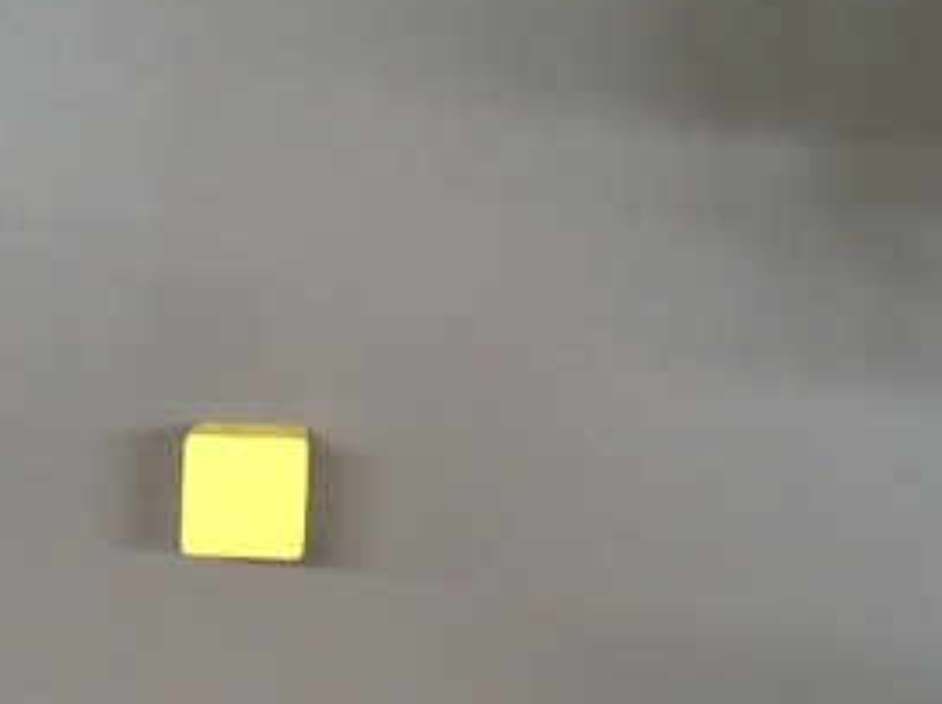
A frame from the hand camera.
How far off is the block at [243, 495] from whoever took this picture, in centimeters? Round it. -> 54 cm
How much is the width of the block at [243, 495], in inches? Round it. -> 2 in
